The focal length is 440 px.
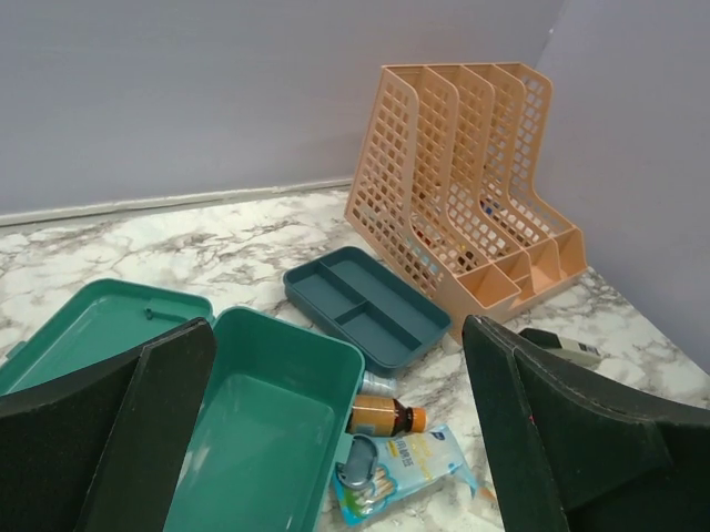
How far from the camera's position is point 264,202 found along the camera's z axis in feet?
2.542

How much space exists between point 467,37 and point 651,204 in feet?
1.487

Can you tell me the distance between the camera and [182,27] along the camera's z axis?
1.853 ft

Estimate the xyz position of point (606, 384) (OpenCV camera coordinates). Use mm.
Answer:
(50, 22, 86)

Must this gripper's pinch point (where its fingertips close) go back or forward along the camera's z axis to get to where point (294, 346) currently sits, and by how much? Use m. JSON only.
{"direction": "forward", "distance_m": 0.323}

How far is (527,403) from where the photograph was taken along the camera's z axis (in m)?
0.097

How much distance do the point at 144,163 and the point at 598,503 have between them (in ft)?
2.422

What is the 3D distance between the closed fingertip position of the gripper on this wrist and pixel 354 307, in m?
0.448

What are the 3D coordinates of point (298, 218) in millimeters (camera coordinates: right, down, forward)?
(-105, -93, 763)

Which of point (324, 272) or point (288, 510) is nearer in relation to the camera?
point (288, 510)

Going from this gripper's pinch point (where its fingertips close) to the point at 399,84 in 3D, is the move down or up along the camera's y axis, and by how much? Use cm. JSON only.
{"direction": "up", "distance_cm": 27.5}

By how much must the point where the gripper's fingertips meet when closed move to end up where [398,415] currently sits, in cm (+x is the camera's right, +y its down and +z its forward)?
(5.3, 14.6, 34.9)

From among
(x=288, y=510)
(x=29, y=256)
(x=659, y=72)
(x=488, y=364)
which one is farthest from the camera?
(x=659, y=72)

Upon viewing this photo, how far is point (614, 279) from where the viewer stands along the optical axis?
0.870m

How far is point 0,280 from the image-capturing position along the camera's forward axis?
0.549 metres

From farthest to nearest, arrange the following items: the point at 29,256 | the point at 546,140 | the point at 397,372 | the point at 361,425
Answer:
1. the point at 546,140
2. the point at 29,256
3. the point at 397,372
4. the point at 361,425

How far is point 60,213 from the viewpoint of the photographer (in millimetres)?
647

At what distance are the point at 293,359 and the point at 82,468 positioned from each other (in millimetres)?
415

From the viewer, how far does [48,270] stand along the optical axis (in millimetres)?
575

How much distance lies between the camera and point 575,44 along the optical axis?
84.0 cm

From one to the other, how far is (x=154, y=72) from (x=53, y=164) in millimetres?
197

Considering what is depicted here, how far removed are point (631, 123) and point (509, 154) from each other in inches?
9.38

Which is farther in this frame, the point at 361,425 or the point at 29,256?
the point at 29,256

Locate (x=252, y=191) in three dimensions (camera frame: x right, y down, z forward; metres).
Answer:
(-0.194, -0.147, 0.790)

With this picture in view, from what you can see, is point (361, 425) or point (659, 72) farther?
point (659, 72)

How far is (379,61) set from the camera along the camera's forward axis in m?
0.741

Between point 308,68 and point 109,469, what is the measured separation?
0.704 meters
